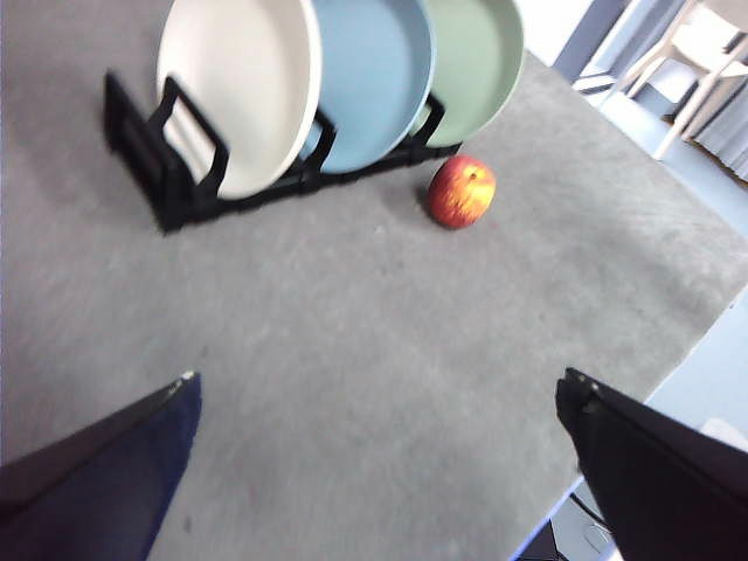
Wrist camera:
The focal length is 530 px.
**Question:** Would moving the gripper 28 cm in its pointing direction leave it still before the plate near (246, 57)? Reply YES or NO.
**Answer:** YES

**Question:** Sideways and up-down adjustment to point the claw at the plate near (246, 57)?
**Answer:** left by 12.4 cm; up by 9.2 cm

